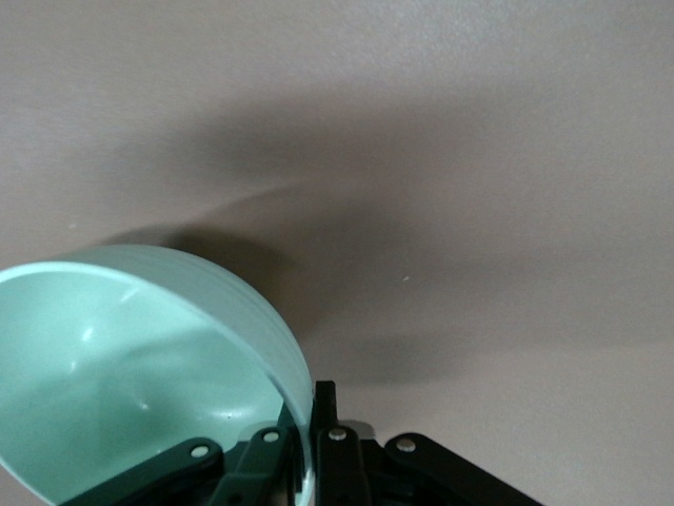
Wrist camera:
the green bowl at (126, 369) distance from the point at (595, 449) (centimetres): 23.1
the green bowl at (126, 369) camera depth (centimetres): 18.6
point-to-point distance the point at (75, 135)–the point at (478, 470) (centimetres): 18.9
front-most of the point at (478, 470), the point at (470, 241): point at (478, 470)
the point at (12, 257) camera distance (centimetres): 19.6
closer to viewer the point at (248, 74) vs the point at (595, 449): point at (248, 74)
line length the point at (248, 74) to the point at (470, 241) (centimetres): 10.8
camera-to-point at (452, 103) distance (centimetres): 14.6
